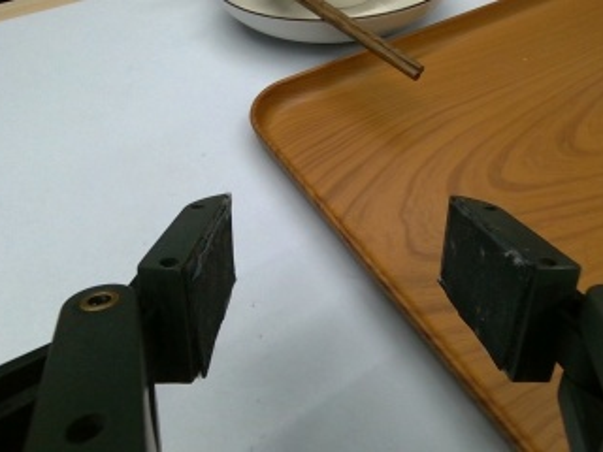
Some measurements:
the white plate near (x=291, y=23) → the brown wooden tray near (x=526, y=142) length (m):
0.154
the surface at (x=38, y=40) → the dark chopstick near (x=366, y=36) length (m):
0.252
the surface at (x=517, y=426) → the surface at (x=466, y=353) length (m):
0.026
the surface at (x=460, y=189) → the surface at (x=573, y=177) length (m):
0.054
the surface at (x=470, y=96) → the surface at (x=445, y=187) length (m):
0.074
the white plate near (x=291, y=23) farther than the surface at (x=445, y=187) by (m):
0.064
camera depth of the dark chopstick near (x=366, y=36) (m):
0.223
